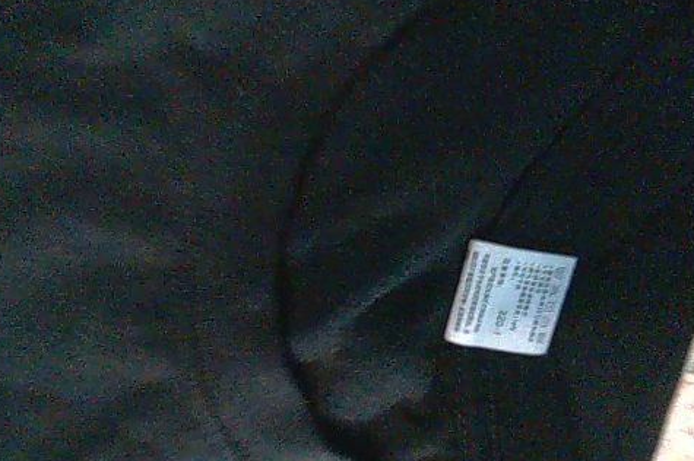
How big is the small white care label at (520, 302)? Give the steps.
Physical size ~ 2.8 cm
Edges: (457, 286), (559, 312)
Size in pixels = sqrt((559 - 457)**2 + (312 - 286)**2) = 105 px
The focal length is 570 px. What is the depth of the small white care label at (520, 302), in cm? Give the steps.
Depth = focal length * physical size / size in pixels = 570 * 2.8 / 105 = 15.2 cm
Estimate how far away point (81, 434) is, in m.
0.172
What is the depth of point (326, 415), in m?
0.159
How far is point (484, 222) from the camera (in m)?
0.148
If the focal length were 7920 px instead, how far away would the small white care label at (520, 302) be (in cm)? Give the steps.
Depth = focal length * physical size / size in pixels = 7920 * 2.8 / 105 = 211.2 cm
